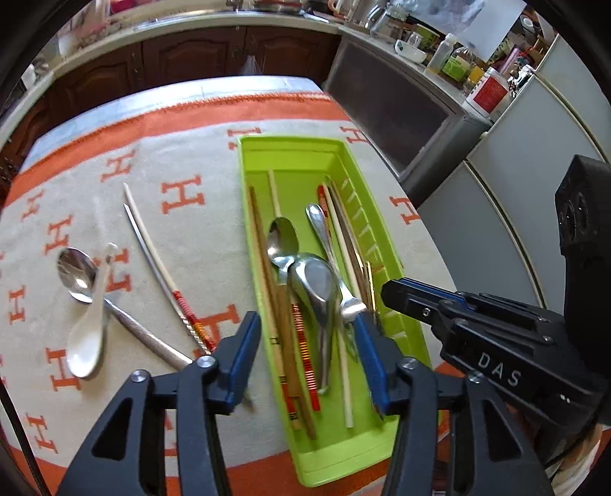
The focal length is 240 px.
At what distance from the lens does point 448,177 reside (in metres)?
0.527

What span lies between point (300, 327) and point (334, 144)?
0.199m

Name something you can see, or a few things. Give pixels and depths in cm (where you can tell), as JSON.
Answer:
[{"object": "green utensil tray", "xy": [294, 160], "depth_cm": 24.9}, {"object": "white ceramic spoon", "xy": [86, 343]}, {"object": "white cloth", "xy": [183, 237], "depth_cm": 19.8}, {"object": "metal spoon", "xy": [76, 275]}]

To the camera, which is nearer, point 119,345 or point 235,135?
point 119,345

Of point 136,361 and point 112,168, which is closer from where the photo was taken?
point 136,361

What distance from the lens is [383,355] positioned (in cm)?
8.3

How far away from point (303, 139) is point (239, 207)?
10.0 centimetres

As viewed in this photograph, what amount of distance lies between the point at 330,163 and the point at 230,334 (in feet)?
0.706

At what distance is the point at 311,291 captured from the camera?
6.97 inches

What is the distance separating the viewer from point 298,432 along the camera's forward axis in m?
0.149

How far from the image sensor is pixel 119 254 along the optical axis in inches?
6.82

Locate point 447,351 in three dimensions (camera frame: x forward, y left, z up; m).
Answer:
(0.083, -0.062, -0.040)

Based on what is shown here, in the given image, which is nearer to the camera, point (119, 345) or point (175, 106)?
point (119, 345)

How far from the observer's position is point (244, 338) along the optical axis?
95 millimetres

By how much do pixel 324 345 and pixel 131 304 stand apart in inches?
6.60

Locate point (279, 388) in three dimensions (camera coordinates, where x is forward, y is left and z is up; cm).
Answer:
(12.3, 1.5, -7.7)

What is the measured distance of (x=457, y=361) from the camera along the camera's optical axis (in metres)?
0.078

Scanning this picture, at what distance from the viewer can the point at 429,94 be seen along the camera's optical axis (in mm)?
449
